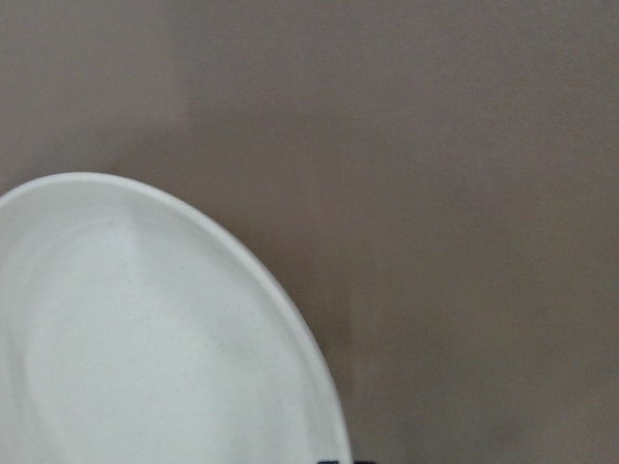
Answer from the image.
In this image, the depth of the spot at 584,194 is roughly 15 cm.
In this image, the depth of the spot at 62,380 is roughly 22 cm.
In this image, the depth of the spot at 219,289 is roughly 19 cm.
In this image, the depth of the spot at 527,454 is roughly 17 cm.
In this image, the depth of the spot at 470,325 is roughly 17 cm.
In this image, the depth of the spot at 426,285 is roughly 17 cm.
